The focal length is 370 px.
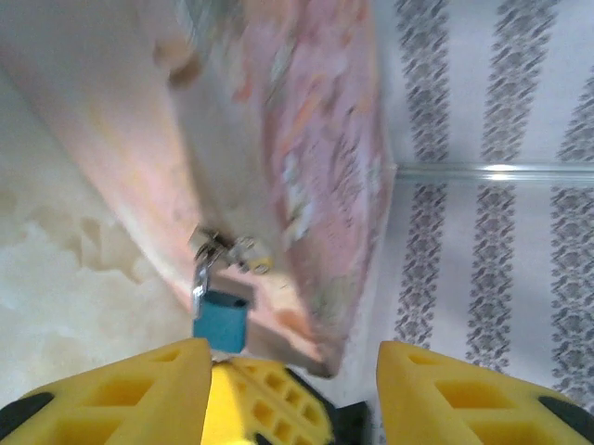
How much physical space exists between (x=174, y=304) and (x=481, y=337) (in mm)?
647

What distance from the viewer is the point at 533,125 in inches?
26.01

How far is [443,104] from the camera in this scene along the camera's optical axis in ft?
2.193

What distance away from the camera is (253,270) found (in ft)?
0.490

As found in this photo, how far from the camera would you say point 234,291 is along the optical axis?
0.169 metres

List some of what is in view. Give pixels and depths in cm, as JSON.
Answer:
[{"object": "padlock", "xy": [221, 320], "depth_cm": 16.1}]

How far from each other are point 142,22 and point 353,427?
208mm

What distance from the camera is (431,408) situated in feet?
0.201

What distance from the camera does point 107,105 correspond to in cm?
11.9

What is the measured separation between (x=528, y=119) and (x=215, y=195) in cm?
71.6

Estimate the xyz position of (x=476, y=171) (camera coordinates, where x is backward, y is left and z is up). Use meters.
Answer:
(-0.796, -0.407, 0.120)

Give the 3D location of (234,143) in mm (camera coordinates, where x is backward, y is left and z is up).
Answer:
(-115, 18, 26)

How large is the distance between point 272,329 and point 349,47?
0.152m

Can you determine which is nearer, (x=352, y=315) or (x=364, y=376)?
(x=352, y=315)

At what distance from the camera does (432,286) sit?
74.6 centimetres

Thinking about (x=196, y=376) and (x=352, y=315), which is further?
(x=352, y=315)

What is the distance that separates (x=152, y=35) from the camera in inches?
3.73

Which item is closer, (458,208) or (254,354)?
(254,354)
